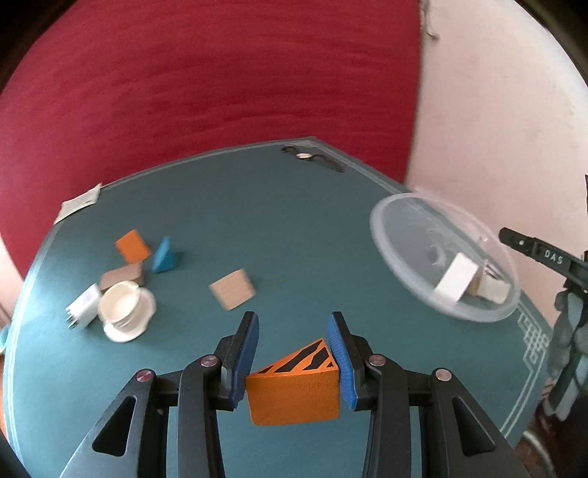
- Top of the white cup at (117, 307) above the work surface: 2.4 cm.
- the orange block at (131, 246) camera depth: 23.0 cm.
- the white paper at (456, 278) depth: 19.6 cm.
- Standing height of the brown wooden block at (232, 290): 1.8 cm.
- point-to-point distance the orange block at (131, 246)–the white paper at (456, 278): 38.0 cm.
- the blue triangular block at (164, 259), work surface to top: 2.6 cm.
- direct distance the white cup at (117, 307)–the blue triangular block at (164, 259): 7.6 cm.
